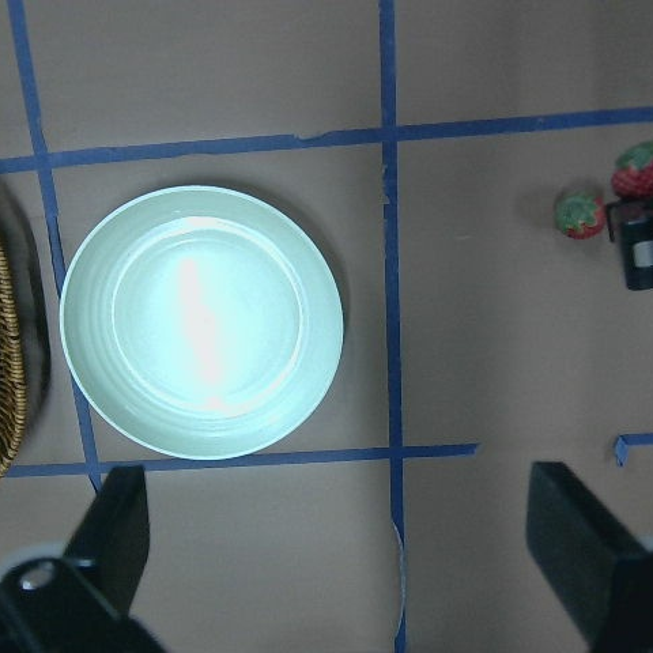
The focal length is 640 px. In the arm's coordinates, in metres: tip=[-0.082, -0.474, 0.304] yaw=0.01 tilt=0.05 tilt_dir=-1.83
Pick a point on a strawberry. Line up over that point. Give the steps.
Strawberry: pixel (650, 169)
Going straight down, the gripper lands at: (321, 275)
Offset right in the image ≈ 0.152 m
Offset up in the image ≈ 0.069 m
Image right, in the arm's axes = (cos(yaw), sin(yaw)) = (cos(0.01), sin(0.01)) = (1.000, 0.010)
Image up, in the arm's axes = (-sin(yaw), cos(yaw)) = (-0.010, 1.000)
Move = offset right × image right + offset up × image up = 0.152 × (1.000, 0.010) + 0.069 × (-0.010, 1.000) = (0.151, 0.071) m
Target = tip + move = (-0.082, -0.474) + (0.151, 0.071) = (0.069, -0.403) m
Length of the move = √(0.151² + 0.071²) = 0.167 m
Lined up before moving (within 0.02 m)? 0.167 ≥ 0.02, so no
